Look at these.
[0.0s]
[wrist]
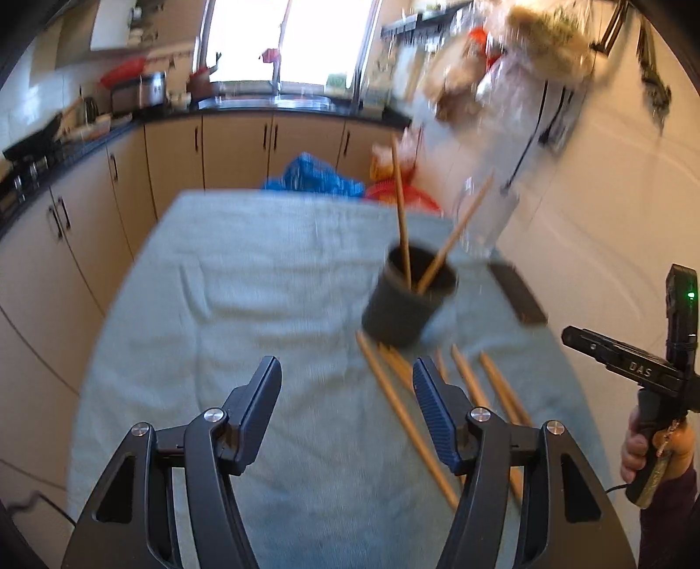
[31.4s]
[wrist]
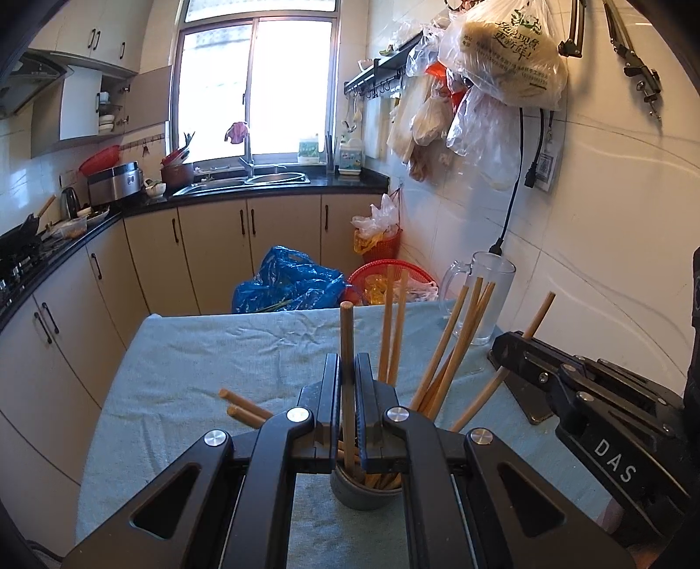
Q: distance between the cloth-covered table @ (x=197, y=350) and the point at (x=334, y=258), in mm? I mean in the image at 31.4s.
1109
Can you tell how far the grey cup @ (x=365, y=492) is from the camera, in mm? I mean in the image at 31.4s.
162
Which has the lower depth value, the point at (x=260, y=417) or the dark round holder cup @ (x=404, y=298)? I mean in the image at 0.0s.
point at (x=260, y=417)
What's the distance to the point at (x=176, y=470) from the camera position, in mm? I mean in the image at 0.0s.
159
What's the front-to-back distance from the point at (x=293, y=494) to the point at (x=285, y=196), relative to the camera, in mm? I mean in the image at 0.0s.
340
